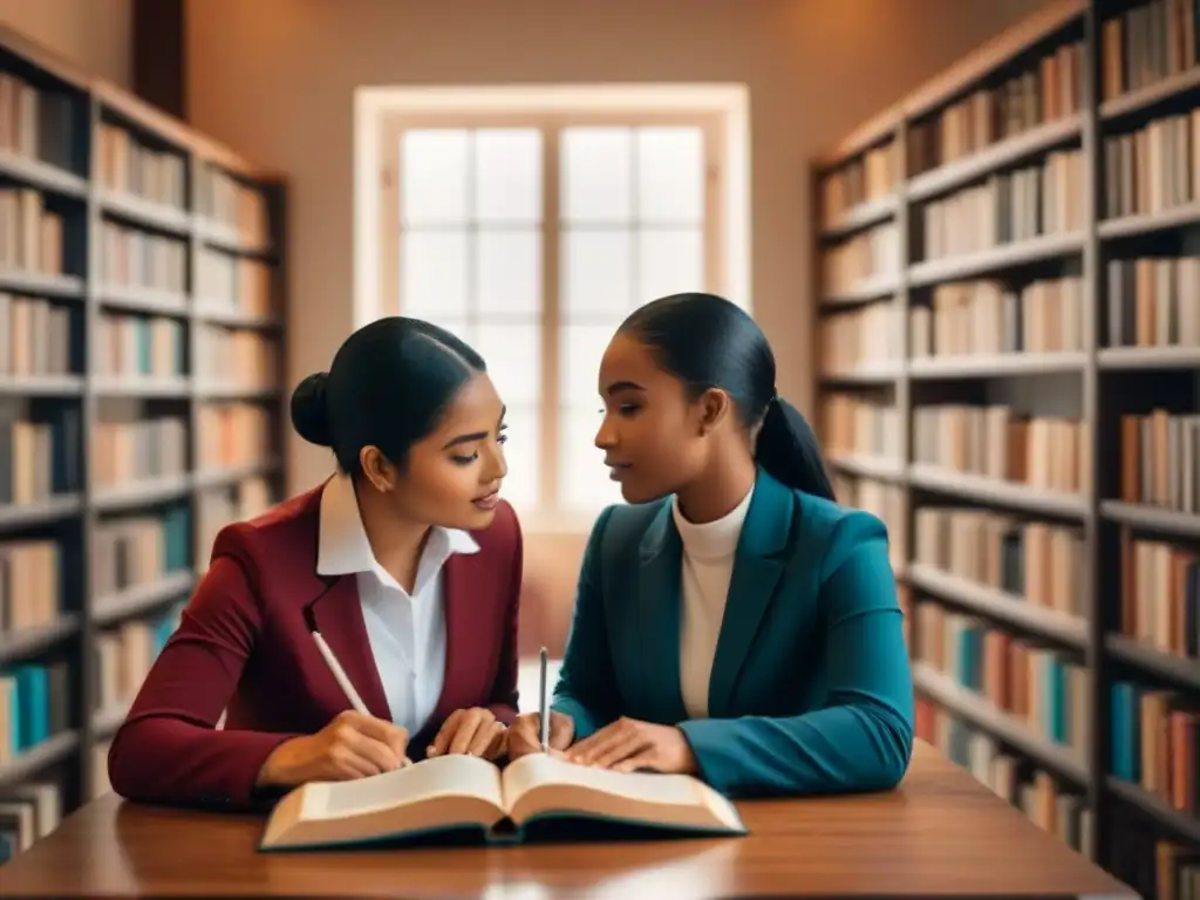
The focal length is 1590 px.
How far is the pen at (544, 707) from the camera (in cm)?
184.7
